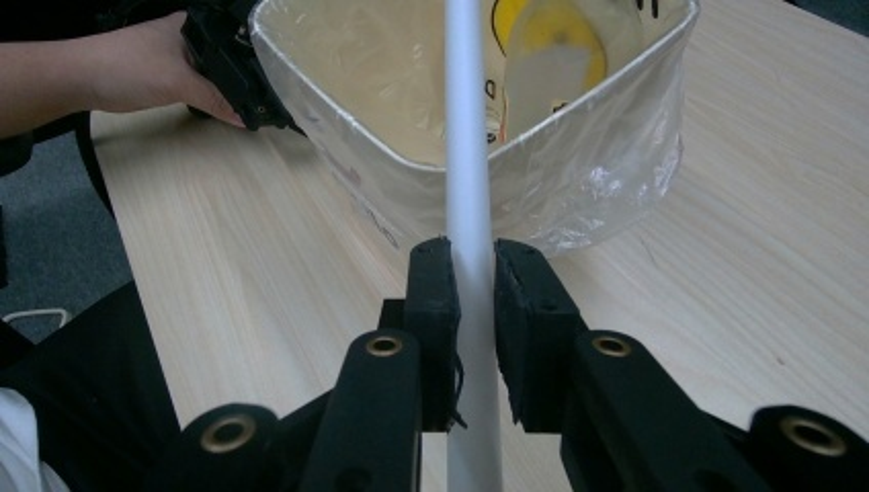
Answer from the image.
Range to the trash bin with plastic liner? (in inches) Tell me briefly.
Around 11.0in.

